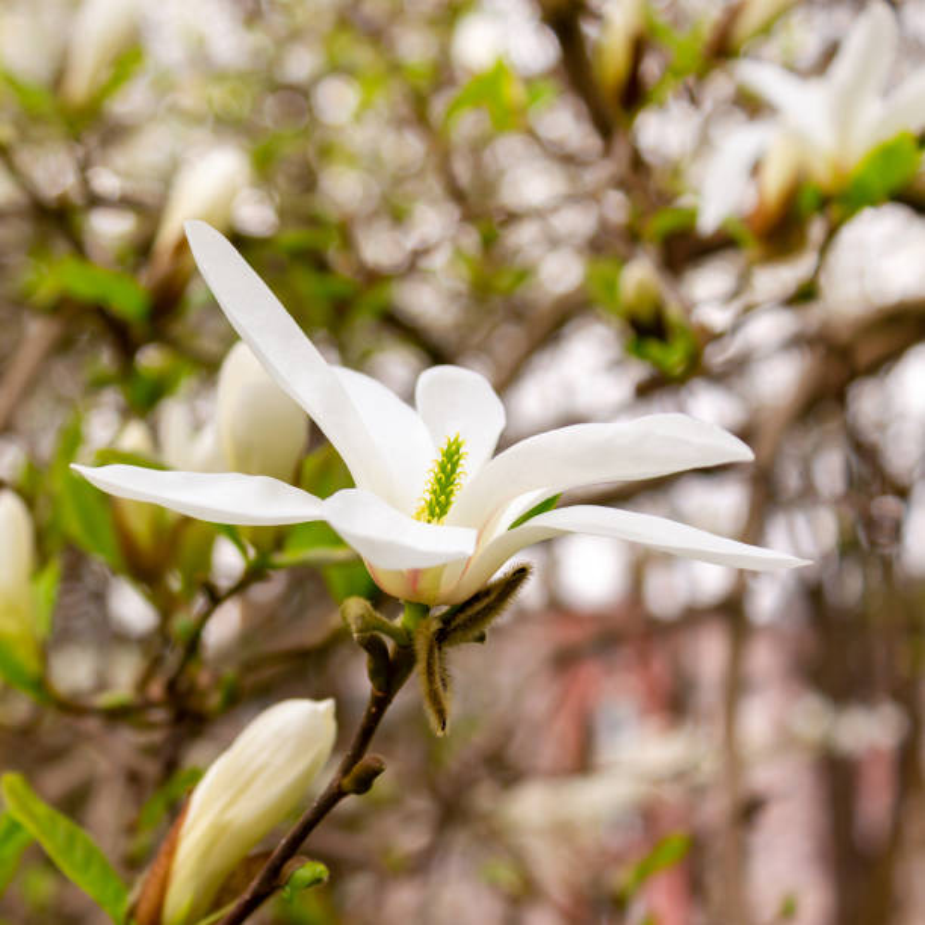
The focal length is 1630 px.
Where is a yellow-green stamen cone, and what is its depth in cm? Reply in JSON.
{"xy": [443, 482], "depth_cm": 26.8}
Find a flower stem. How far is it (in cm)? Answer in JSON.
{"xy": [324, 798], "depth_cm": 26.9}
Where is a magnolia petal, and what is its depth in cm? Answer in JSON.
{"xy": [620, 529], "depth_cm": 24.8}
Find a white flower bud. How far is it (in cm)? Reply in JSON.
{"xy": [257, 419], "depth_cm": 32.6}
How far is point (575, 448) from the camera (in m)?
0.256
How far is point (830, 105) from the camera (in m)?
0.445
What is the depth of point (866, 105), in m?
0.444
